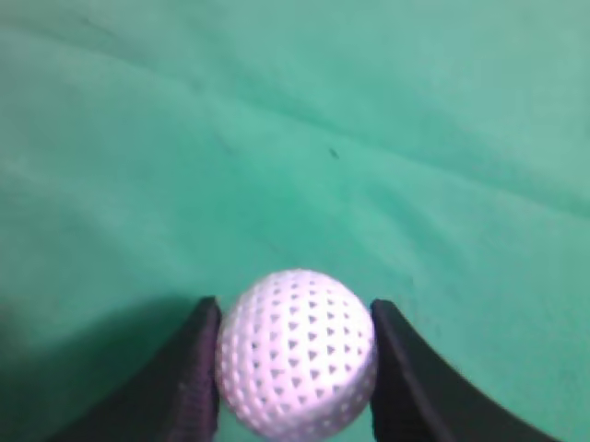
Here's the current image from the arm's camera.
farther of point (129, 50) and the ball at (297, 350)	point (129, 50)
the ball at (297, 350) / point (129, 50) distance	13.6 cm
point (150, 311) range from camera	19.3 cm
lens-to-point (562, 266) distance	19.5 cm
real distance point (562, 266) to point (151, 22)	19.5 cm
